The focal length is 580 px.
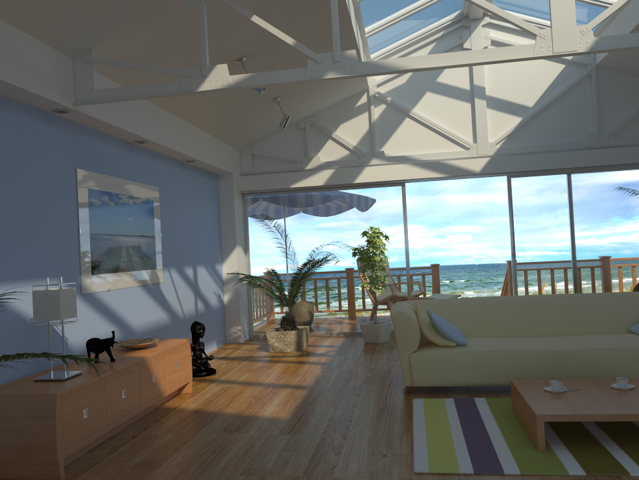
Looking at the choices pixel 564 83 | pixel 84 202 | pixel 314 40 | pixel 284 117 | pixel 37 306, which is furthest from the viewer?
pixel 564 83

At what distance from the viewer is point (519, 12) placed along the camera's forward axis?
7140 mm

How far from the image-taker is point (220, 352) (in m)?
6.81

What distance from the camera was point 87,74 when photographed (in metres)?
3.95

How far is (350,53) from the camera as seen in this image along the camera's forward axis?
3.67 meters

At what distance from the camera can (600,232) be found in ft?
23.5

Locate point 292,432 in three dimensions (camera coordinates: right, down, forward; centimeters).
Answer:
(-17, 122, 367)

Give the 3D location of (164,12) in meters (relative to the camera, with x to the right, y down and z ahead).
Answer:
(-1.05, -1.54, 3.91)

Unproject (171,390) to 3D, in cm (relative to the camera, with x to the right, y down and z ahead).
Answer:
(-115, 117, 450)

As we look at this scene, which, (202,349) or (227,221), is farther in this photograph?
(227,221)

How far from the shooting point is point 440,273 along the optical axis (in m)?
13.9

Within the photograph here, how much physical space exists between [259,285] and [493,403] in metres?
3.78

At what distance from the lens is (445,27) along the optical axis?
750 centimetres

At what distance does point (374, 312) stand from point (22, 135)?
16.4 ft

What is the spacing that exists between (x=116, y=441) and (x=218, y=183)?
4361 mm

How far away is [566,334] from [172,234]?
12.7 ft

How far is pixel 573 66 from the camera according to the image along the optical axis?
286 inches

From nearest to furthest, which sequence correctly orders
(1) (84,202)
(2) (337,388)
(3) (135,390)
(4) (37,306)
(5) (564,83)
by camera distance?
(4) (37,306)
(3) (135,390)
(1) (84,202)
(2) (337,388)
(5) (564,83)

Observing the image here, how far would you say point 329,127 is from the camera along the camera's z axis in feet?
25.4

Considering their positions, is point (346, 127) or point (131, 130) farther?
point (346, 127)

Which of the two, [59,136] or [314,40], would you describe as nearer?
[59,136]

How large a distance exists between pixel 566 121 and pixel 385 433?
5.30m

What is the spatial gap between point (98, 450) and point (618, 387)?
3.17m
